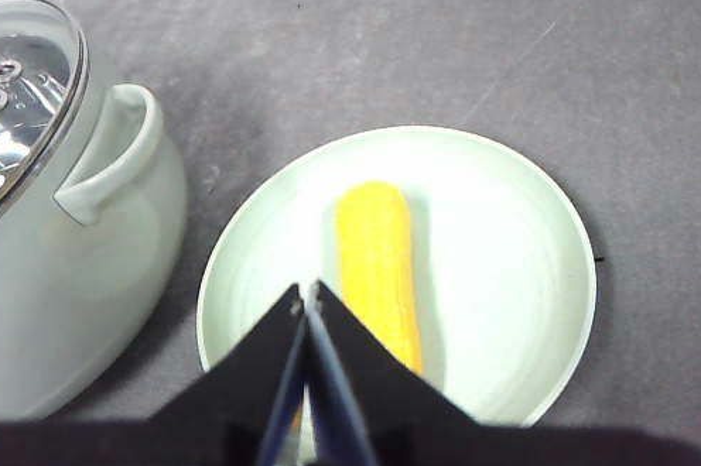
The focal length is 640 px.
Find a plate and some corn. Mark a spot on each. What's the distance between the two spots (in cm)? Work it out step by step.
Plate: pixel (509, 249), depth ~ 33.1 cm
Corn: pixel (380, 264), depth ~ 31.0 cm
Difference in the image plane ~ 6.9 cm
Depth difference = 33.1 - 31.0 = 2.1 cm
Total distance = sqrt(difference in the image plane**2 + depth difference**2) = sqrt(6.9**2 + 2.1**2) = 7.2 cm
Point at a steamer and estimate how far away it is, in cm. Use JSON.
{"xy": [2, 249], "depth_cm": 27.4}
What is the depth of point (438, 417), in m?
0.080
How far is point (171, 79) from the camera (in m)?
0.532
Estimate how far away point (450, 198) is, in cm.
36.1
